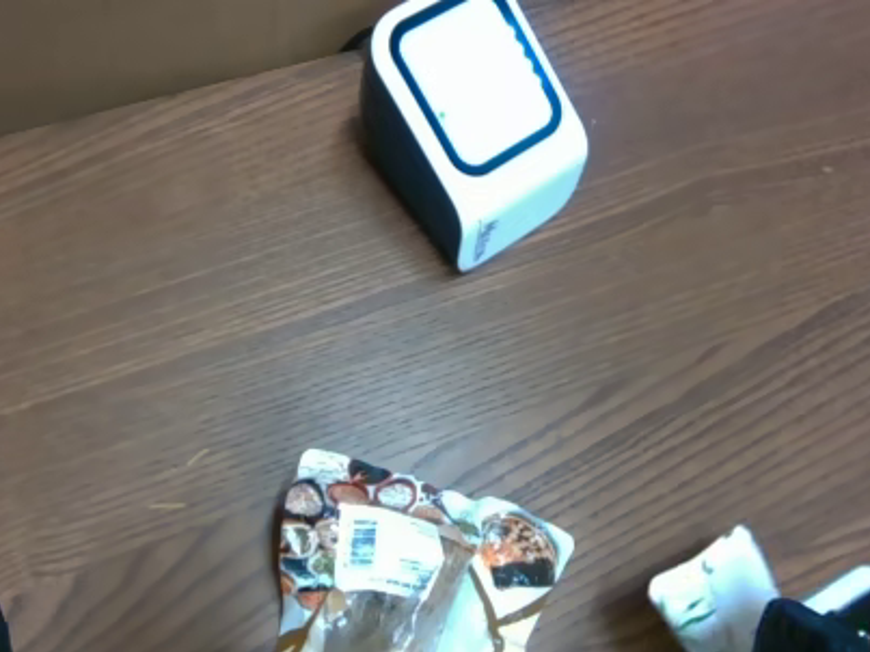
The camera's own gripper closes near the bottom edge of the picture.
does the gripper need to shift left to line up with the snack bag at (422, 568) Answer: no
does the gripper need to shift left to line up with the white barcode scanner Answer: no
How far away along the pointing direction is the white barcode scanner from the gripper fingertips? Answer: around 30.1 centimetres
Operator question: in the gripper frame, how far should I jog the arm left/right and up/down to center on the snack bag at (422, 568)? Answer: 2.4 centimetres right, 14.1 centimetres down
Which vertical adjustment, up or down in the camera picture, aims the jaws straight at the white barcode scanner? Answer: up
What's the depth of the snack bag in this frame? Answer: around 31.9 centimetres
